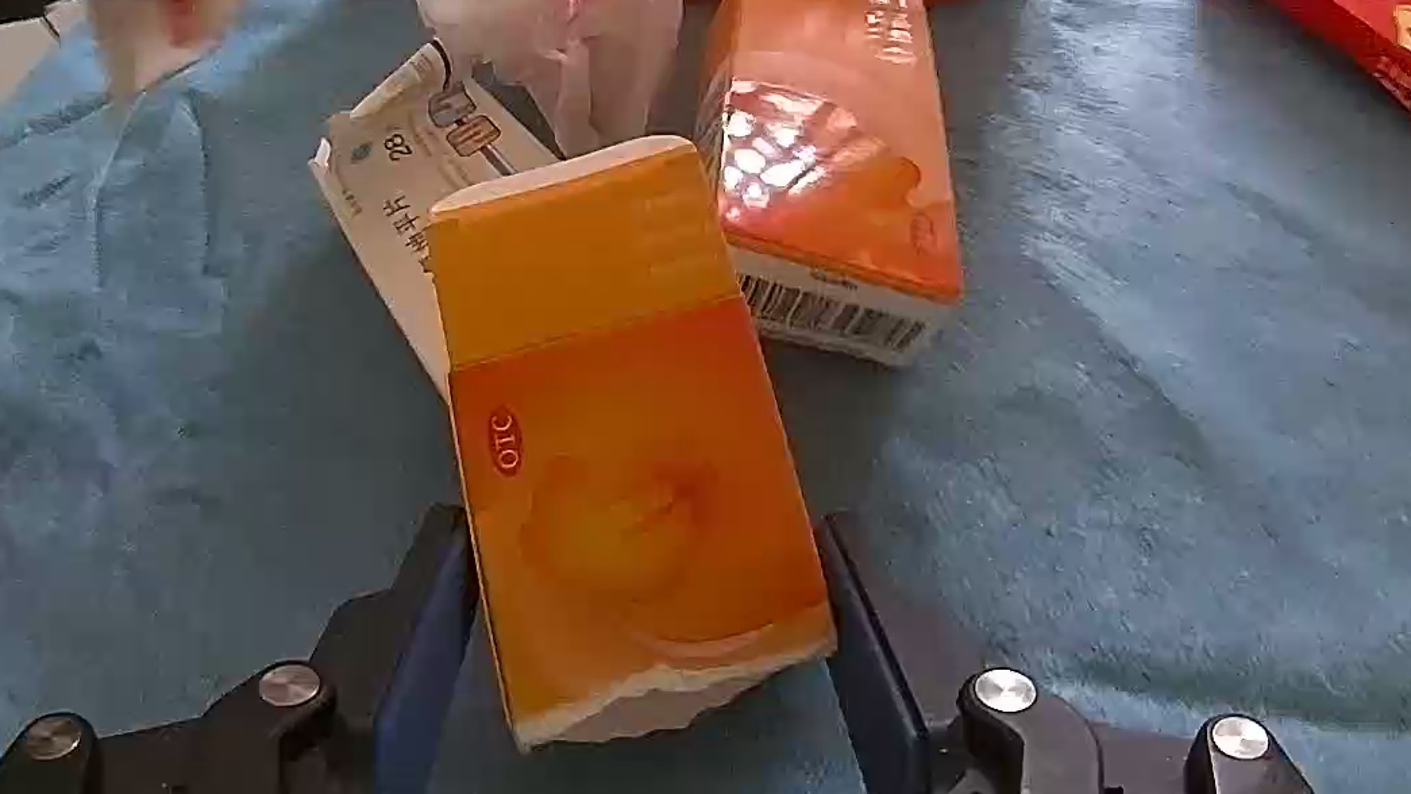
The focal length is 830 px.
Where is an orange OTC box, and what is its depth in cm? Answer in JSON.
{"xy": [642, 527], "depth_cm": 10.5}
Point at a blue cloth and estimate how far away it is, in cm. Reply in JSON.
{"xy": [1211, 448], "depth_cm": 12.7}
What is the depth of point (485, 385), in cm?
11.3
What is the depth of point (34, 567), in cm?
16.6
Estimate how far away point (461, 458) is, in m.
0.110
